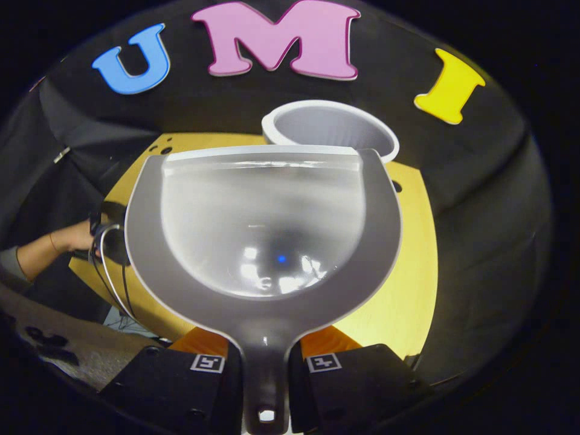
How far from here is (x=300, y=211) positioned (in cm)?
14.0

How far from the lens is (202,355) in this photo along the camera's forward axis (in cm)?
5.7

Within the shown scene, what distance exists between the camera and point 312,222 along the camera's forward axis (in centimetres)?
14.0

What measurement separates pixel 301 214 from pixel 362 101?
1.563 feet

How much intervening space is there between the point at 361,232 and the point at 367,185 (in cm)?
4.4

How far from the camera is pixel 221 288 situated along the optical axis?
0.390 ft

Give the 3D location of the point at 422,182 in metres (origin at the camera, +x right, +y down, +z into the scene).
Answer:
(0.483, -0.142, 0.572)

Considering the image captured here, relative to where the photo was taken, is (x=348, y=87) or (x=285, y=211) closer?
(x=285, y=211)

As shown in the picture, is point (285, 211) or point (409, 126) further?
point (409, 126)

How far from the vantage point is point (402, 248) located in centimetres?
43.5

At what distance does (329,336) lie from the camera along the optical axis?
3.30 inches

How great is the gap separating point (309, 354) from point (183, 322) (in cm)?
39.2

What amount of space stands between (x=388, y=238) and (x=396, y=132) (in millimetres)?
540

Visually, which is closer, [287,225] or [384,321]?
[287,225]

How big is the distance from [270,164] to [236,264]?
8.7 centimetres

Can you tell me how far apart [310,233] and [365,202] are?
53 millimetres

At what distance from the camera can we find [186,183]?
13.3 cm

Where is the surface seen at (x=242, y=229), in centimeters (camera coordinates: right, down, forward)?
(-3.4, 1.0, 13.4)

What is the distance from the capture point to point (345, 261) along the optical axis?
0.435 ft

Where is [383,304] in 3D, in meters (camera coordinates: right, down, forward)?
(0.217, 0.215, 0.357)

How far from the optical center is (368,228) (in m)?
0.136
